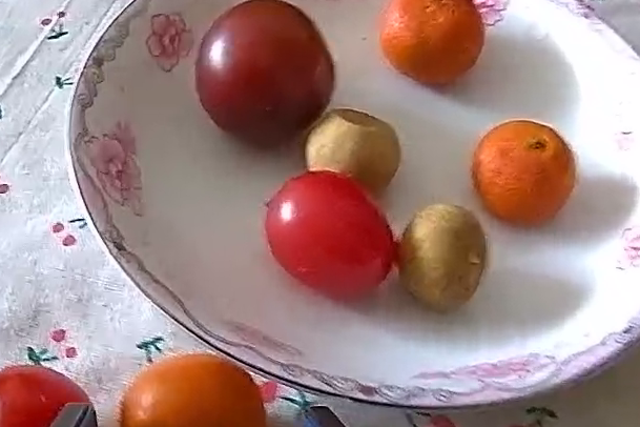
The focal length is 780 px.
(1) Determine the physical width of the large dark-red tomato at (262, 69). Use m. No need to be exact.
Solution: around 0.04 meters
(2) Based on this photo, what's the distance between the small brown fruit at (442, 245) and the tangerine at (524, 164) in m? No need to be exact.
Solution: around 0.04 meters
(3) width of the small brown fruit at (442, 245) in m? No need to be exact.
Solution: around 0.02 meters
